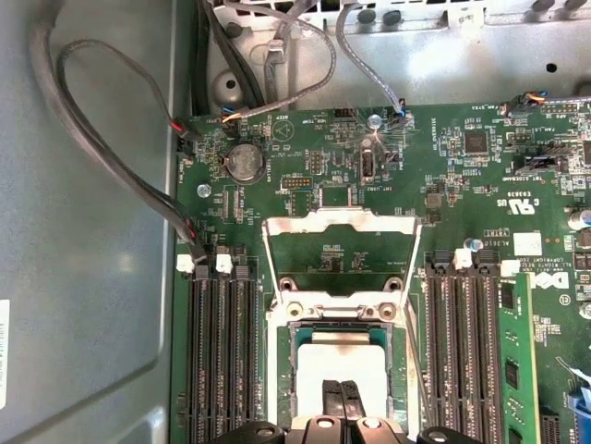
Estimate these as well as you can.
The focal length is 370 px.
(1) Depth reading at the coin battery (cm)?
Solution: 20 cm
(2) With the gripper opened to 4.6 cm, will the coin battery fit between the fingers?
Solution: Yep
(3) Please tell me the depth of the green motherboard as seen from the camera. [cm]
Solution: 19 cm
